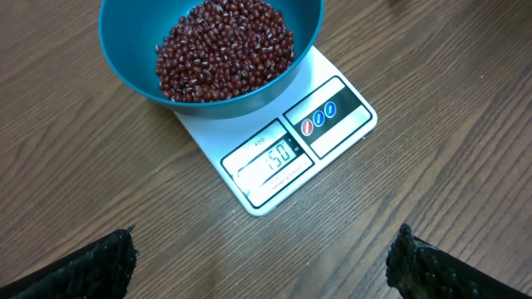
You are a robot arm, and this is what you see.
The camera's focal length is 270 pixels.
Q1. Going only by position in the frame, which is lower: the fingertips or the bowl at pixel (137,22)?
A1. the fingertips

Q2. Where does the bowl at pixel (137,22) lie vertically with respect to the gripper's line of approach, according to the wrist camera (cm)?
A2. up by 7.0

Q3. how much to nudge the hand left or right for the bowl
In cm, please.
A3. left by 11.2

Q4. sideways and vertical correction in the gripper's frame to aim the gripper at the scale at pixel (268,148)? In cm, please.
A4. right by 0.2, down by 3.5

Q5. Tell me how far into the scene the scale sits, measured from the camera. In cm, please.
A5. 24.8

